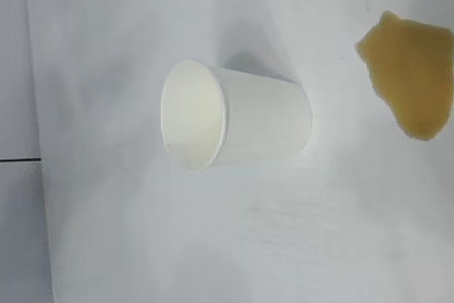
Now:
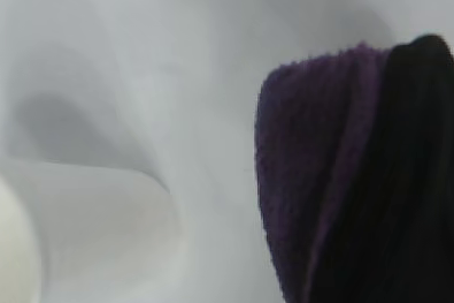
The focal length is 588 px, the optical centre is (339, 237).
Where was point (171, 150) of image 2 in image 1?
[299, 60]
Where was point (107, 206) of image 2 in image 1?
[258, 86]
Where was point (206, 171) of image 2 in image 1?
[319, 66]
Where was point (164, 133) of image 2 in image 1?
[294, 50]
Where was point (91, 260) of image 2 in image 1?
[249, 112]
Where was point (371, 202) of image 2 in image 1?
out of view
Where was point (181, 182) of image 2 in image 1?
[306, 78]
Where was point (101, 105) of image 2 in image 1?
[261, 46]
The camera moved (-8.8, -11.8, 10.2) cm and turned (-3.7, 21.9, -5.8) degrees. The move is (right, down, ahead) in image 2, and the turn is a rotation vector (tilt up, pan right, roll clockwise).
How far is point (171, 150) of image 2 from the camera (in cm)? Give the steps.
Match in image 1: (299, 60)
Lens distortion: small
With the camera's turn undone = (299, 60) rotated by (3.7, -21.9, 5.8) degrees = (75, -19)
Shift in y = -19 - 150 = -169 px
Pixels from centre = -19 - 237 = -256 px
Depth = (focal length * move down - pixels from centre * move ahead) / shift = (588 * (-11.8) - (-256) * 10.2) / (-169) = (-6938.4 - (-2611.2)) / (-169) = -4327.2 / (-169) = 25.6 cm
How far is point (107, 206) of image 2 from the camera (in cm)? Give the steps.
Match in image 1: (258, 86)
Lens distortion: small
With the camera's turn undone = (258, 86) rotated by (3.7, -21.9, 5.8) degrees = (20, -1)
Shift in y = -1 - 206 = -207 px
Pixels from centre = -1 - 237 = -238 px
Depth = (focal length * move down - pixels from centre * move ahead) / shift = (588 * (-11.8) - (-238) * 10.2) / (-207) = (-6938.4 - (-2427.6)) / (-207) = -4510.8 / (-207) = 21.8 cm
